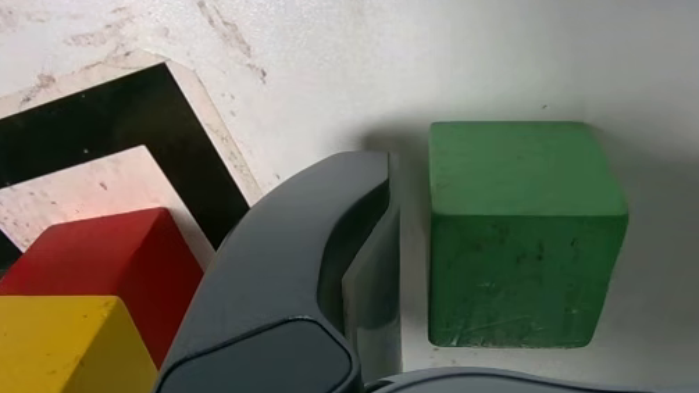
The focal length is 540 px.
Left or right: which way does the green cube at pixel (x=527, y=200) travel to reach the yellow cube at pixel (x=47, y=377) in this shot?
Left.
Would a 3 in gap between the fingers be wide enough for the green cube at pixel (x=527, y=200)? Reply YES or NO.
YES.
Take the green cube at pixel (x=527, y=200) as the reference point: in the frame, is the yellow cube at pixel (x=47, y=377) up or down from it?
Down.
